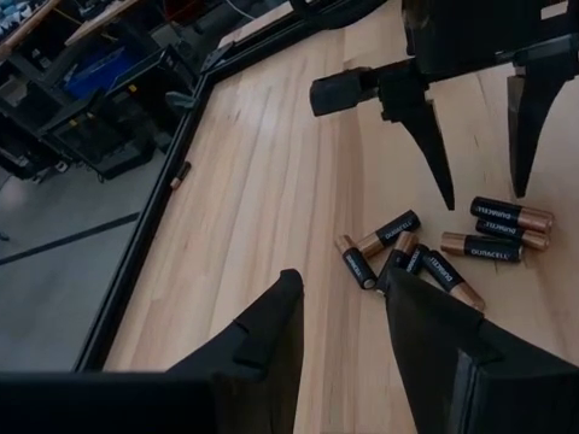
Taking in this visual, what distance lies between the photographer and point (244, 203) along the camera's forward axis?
42.8 cm

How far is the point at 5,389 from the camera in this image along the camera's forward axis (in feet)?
0.121

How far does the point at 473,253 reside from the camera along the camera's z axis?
0.807 feet

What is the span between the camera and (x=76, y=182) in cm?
332.2

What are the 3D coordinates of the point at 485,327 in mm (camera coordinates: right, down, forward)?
(35, 20, 69)

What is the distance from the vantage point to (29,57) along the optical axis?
3084 mm

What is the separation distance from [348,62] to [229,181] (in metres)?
0.210

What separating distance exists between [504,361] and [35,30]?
154.10 inches

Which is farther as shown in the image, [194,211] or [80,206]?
[80,206]

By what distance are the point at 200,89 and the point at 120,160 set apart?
243.5 cm

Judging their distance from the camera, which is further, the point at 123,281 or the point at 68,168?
the point at 68,168

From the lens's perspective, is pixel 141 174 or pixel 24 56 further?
pixel 24 56

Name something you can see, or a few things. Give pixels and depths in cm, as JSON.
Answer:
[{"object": "batteries", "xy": [493, 228], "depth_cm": 24.8}]

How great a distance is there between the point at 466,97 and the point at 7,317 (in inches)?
119.03

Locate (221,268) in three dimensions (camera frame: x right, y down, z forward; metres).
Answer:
(-0.066, 0.050, 0.384)

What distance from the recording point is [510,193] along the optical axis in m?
0.266

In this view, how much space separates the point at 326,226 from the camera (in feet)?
1.122

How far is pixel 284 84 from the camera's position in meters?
0.541
